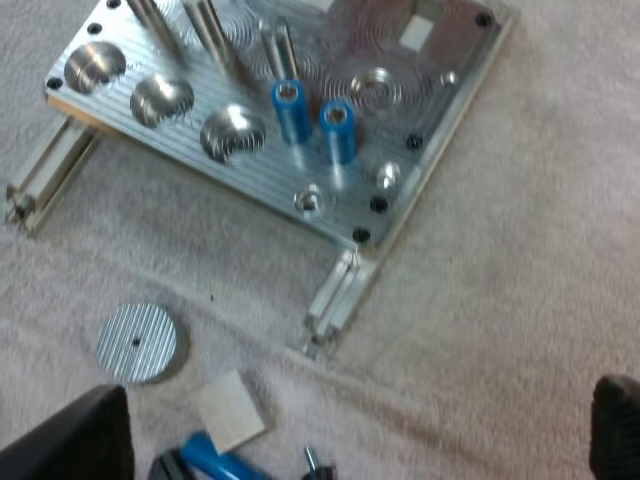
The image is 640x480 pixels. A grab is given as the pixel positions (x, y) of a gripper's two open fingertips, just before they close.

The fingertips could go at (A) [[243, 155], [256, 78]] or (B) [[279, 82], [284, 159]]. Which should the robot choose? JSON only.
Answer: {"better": "B", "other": "misses"}

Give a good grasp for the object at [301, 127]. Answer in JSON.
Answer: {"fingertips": [[279, 165], [295, 73]]}

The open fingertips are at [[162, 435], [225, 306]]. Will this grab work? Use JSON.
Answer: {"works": false, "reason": "slips"}

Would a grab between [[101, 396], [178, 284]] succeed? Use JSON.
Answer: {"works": true}

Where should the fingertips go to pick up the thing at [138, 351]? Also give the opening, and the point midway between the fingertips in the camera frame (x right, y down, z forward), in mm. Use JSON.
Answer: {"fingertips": [[128, 397], [169, 294]], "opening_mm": 70, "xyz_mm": [-115, 62, 396]}

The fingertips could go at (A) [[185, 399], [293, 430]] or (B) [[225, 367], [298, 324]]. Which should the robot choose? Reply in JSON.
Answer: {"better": "A", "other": "finger_hits_object"}

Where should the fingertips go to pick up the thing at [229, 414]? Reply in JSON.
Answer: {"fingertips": [[200, 433], [277, 389]]}

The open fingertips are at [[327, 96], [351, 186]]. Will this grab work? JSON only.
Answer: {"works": false, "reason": "blocked"}

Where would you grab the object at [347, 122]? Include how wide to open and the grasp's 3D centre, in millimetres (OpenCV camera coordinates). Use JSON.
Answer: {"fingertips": [[316, 126], [362, 153]], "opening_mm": 32, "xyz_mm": [7, -63, 352]}

